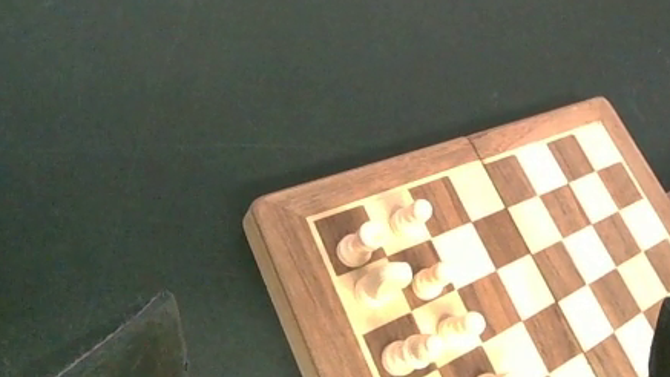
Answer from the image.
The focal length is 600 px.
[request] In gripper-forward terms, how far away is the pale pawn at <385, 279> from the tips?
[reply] 5.7 in
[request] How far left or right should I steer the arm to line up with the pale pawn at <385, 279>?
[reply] Left 0.7 in
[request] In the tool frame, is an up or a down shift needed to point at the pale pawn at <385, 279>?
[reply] Down
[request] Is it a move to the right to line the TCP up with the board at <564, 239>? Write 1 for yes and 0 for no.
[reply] 1
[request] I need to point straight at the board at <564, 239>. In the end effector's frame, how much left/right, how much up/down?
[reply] Right 3.5 in, down 5.9 in
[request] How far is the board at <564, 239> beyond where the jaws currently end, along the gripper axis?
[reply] 9.3 in
